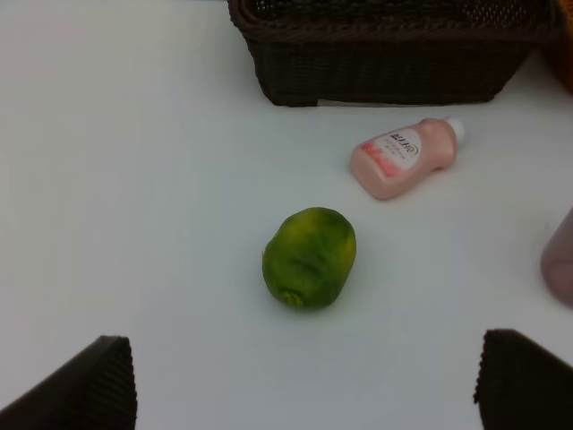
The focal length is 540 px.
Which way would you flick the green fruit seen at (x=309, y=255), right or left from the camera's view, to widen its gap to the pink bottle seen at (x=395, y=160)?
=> Left.
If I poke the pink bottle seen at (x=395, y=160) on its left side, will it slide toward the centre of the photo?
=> No.
